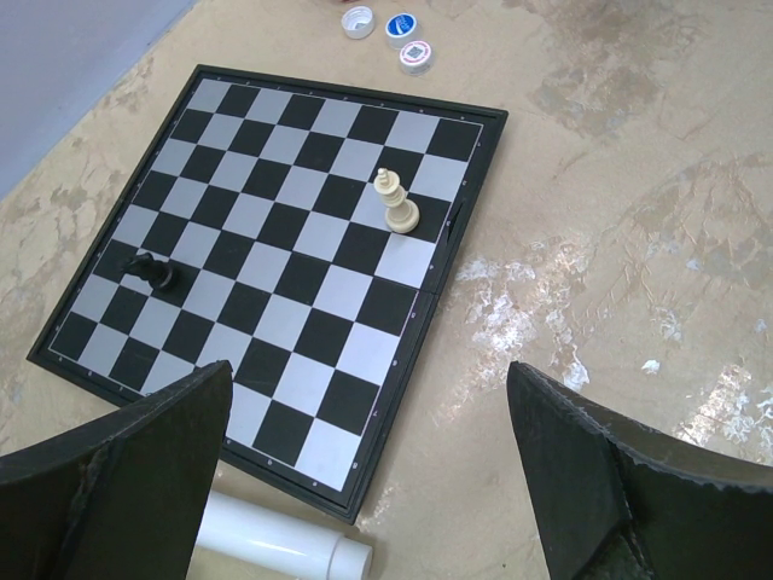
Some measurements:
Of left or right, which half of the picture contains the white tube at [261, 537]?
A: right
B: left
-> B
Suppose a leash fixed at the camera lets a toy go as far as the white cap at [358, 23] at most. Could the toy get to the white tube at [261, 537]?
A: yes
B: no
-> A
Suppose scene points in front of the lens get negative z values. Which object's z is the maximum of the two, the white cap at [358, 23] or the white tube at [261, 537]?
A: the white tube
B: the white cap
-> A
